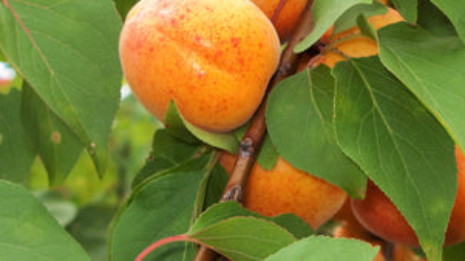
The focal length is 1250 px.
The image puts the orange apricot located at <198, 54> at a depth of 352 mm.
